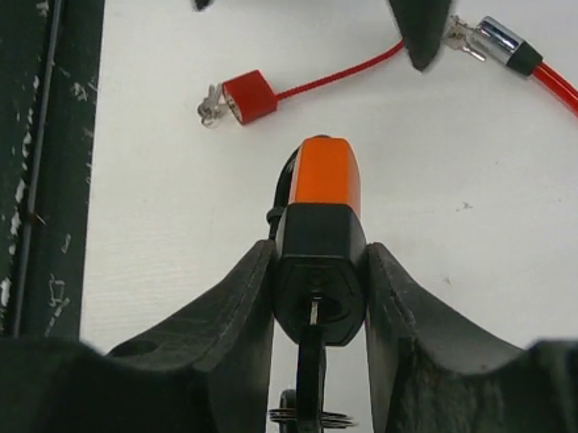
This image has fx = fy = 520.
Operator: Which one's further back, the spot at (316, 324) or the spot at (574, 190)? Answer in a sentence.
Robot: It would be the spot at (574, 190).
Operator: Distance from camera to the spot at (212, 221) minus distance to the spot at (350, 229): what is it? Tell me briefly.
Robot: Around 9.4 inches deeper.
Operator: How far apart are the spot at (574, 190) and the spot at (389, 20) in real space, point to point? Answer in a sentence.
Robot: That's roughly 8.3 inches.
Operator: Depth-wise, which is further back, the spot at (115, 328) or the spot at (304, 404)? Answer in a sentence.
Robot: The spot at (115, 328) is more distant.
